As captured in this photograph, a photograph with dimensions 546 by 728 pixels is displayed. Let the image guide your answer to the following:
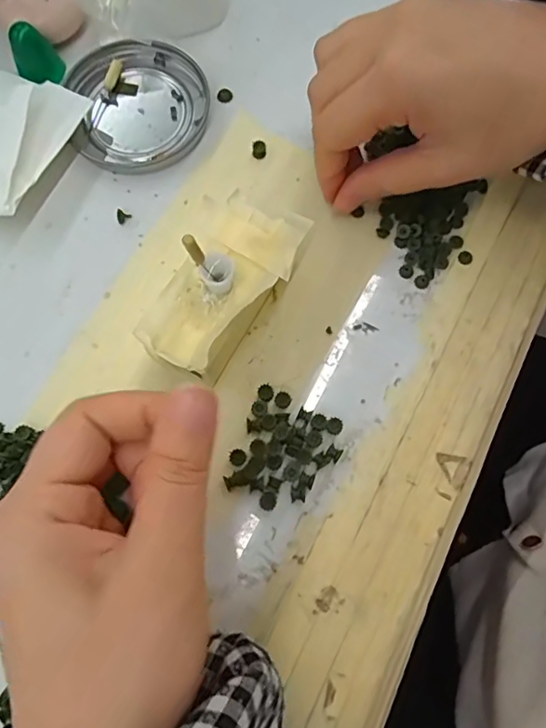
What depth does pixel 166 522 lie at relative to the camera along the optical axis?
152 millimetres

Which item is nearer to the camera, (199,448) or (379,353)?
(199,448)

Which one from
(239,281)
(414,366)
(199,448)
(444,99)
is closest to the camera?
(199,448)

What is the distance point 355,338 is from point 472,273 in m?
0.07

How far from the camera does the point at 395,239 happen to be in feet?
0.88

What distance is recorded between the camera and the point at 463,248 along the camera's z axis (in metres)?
0.27

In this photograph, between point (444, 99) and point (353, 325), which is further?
point (353, 325)

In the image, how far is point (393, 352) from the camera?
25.7cm

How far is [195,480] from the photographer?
0.521ft

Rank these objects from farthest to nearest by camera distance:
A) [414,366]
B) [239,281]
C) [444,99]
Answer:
[414,366] → [239,281] → [444,99]

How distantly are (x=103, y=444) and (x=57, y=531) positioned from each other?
31mm

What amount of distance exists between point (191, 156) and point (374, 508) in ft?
0.67

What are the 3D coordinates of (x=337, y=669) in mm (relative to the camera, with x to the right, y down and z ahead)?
(27, 128, 221)

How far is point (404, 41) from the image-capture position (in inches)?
7.69

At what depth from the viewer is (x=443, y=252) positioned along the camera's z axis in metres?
0.27

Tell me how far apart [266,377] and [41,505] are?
0.404ft

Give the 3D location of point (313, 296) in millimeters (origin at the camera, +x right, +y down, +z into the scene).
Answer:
(21, -34, 263)

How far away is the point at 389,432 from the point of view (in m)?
0.25

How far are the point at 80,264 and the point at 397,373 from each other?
0.552 feet

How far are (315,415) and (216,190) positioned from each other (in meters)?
0.13

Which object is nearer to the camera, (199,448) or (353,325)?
(199,448)

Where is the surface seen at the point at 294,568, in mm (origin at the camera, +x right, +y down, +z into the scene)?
(9, 90, 233)

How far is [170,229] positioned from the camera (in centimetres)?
27.0
